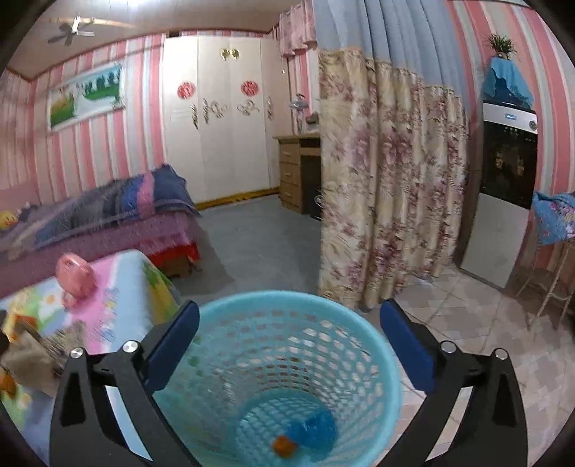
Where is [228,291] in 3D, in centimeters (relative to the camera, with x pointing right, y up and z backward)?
(-30.7, -28.4, -107.7)

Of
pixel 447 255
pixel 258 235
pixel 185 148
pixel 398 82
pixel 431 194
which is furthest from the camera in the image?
pixel 185 148

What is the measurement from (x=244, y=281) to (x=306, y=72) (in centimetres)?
244.0

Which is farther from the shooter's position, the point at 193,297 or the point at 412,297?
the point at 193,297

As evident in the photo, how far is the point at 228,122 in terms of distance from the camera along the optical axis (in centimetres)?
221.9

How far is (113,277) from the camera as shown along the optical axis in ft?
1.085

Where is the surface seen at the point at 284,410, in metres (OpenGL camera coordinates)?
(-0.007, -0.317, -0.310)

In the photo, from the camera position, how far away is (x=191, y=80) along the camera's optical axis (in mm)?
1813

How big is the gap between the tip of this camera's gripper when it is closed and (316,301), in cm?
14.6

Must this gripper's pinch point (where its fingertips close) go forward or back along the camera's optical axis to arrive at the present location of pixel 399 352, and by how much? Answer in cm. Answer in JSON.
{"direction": "back", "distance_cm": 5.1}

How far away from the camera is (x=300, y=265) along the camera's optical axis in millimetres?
1284

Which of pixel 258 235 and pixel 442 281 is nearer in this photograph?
pixel 442 281

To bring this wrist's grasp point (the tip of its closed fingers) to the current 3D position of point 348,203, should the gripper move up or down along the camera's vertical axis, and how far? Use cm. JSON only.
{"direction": "up", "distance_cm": 12.9}

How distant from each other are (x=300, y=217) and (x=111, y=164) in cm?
252.7

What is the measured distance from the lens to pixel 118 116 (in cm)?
189.9

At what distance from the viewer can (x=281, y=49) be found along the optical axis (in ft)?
6.898

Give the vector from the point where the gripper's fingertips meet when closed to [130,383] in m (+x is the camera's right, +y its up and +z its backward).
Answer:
(-0.049, -0.008, 0.087)

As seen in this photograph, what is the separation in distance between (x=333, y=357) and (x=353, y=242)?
0.428 meters

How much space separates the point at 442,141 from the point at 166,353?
1.015m

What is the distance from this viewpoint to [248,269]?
126.4 cm

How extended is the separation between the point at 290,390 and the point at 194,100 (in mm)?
2580

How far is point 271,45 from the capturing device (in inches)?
81.28

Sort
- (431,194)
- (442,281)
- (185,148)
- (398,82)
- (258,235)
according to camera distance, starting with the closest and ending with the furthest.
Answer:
(398,82) < (431,194) < (442,281) < (258,235) < (185,148)

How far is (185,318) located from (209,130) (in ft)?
8.269

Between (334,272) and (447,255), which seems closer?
(334,272)

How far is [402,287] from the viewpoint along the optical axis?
88.6cm

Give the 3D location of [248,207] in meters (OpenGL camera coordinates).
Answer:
(-0.439, 0.317, -2.391)
